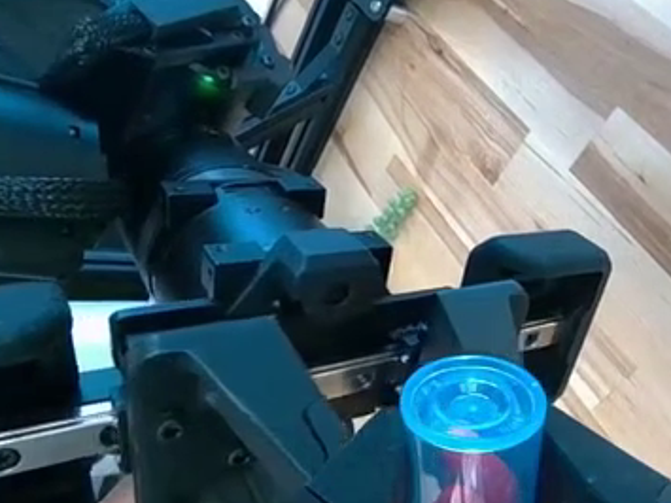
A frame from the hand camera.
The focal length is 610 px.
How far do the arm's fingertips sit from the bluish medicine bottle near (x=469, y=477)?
2.4 cm
